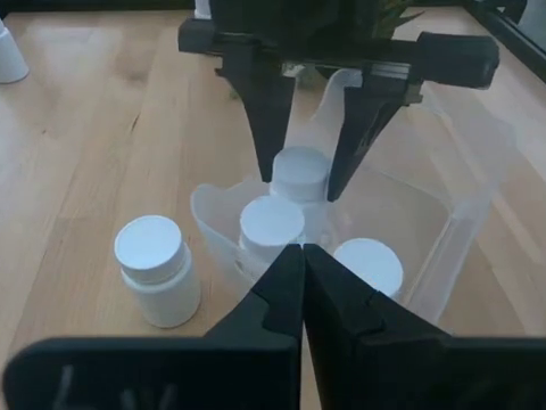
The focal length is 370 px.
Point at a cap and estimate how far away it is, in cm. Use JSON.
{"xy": [364, 255], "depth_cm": 19.0}
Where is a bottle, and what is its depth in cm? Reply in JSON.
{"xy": [151, 249], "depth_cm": 19.6}
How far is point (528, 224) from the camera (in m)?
0.299
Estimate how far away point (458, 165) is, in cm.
34.6
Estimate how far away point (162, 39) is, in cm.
50.3
